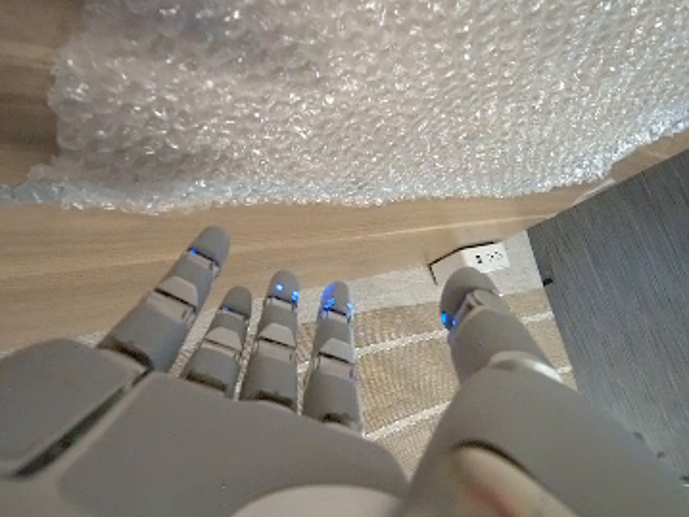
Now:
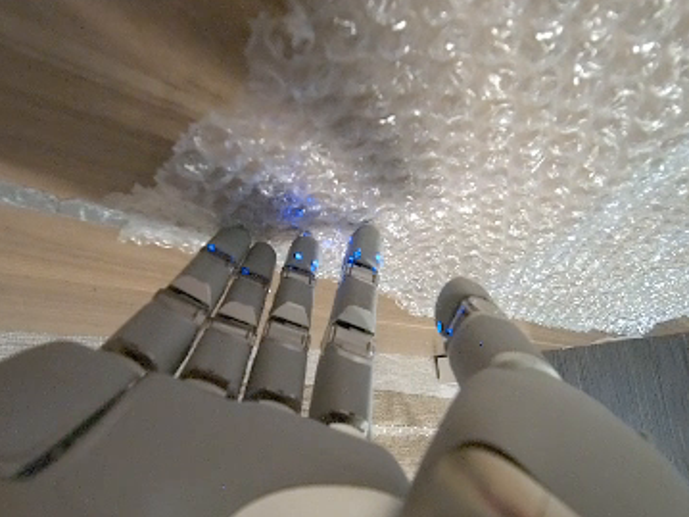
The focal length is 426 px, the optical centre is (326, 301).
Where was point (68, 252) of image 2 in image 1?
[42, 241]
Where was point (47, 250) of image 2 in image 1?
[23, 244]
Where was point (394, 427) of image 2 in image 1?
[403, 338]
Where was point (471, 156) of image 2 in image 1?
[326, 30]
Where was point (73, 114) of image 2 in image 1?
out of view
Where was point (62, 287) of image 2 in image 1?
[52, 281]
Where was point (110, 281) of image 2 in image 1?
[90, 262]
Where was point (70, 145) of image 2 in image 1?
out of view
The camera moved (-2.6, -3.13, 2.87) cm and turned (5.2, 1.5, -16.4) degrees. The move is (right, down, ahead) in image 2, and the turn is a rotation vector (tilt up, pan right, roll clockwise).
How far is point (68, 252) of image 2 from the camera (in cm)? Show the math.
Match in image 1: (42, 241)
Lens distortion: small
With the camera's turn undone = (42, 241) rotated by (-5.2, -1.5, 16.4) degrees = (54, 200)
Disparity in y = 200 - 252 = -52 px
Pixels from centre = 200 - 301 = -101 px
Depth = (focal length * move down - pixels from centre * move ahead) / disparity = (426 * (-3.13) - (-101) * 2.87) / (-52) = (-1333.38 - (-289.87)) / (-52) = -1043.51 / (-52) = 20.1 cm
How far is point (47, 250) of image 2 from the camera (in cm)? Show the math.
Match in image 1: (23, 244)
Lens distortion: small
With the camera's turn undone = (23, 244) rotated by (-5.2, -1.5, 16.4) degrees = (35, 197)
Disparity in y = 197 - 250 = -53 px
Pixels from centre = 197 - 301 = -104 px
Depth = (focal length * move down - pixels from centre * move ahead) / disparity = (426 * (-3.13) - (-104) * 2.87) / (-53) = (-1333.38 - (-298.48)) / (-53) = -1034.9 / (-53) = 19.5 cm
